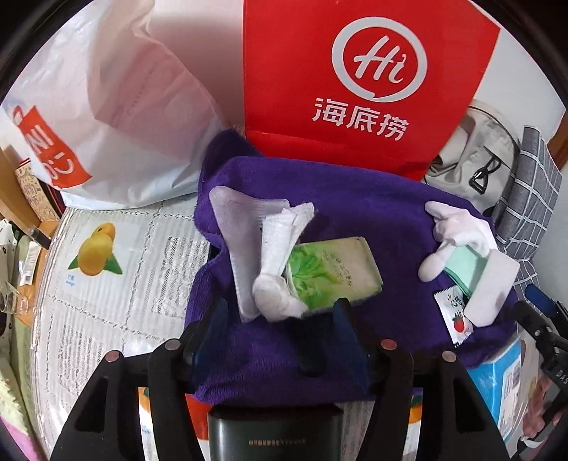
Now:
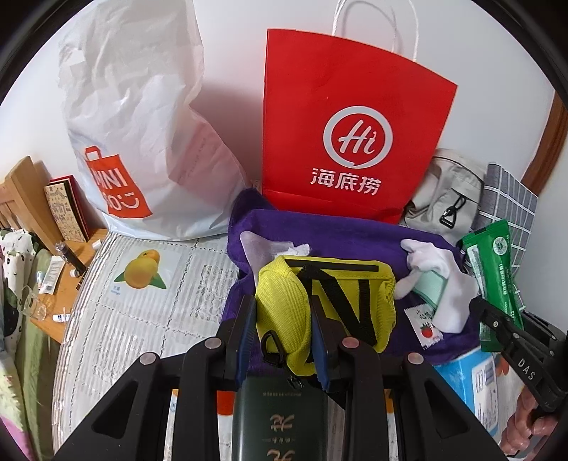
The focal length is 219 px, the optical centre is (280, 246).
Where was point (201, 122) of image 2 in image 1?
[150, 42]
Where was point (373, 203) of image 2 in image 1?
[395, 153]
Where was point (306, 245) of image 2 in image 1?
[309, 205]
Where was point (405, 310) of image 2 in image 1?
[435, 296]
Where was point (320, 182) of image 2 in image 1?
[326, 118]
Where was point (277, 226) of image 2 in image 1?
[265, 179]
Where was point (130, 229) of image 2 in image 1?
[84, 201]
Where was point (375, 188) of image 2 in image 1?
[400, 131]
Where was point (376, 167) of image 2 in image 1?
[403, 103]
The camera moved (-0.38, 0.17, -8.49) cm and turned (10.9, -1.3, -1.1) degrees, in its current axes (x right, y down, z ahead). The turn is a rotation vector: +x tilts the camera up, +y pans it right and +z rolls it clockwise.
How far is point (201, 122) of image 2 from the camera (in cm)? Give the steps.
Match in image 1: (150, 42)
Lens distortion: too large to triangulate
Depth by eye ~ 19.5 cm
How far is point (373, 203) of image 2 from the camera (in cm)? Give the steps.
Match in image 1: (395, 153)
Lens distortion: too large to triangulate
Depth by eye ~ 29.7 cm
